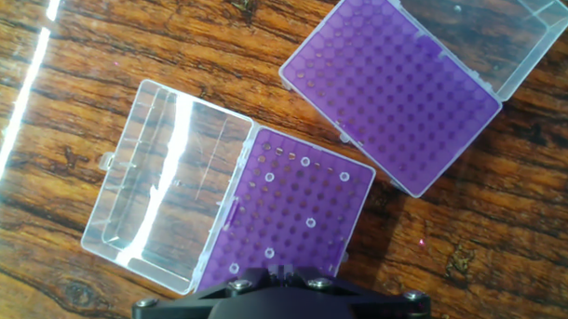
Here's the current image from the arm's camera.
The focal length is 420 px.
distance camera to the point at (345, 146): 313 mm.
the point at (236, 232) depth value: 272 mm.
depth at the point at (476, 265): 314 mm.
the point at (490, 209) ↔ the point at (84, 88) distance: 314 mm.
the point at (437, 19) depth value: 309 mm.
